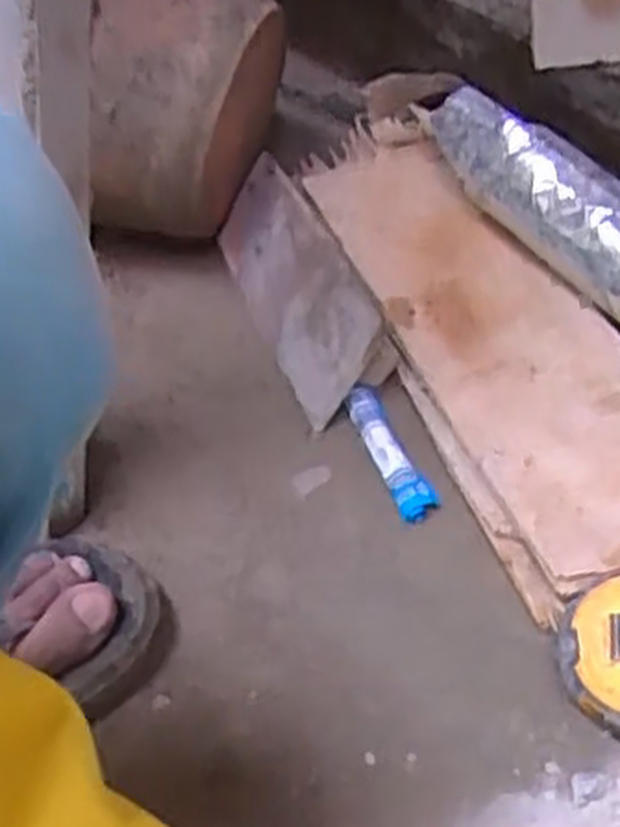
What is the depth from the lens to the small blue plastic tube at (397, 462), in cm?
64.4
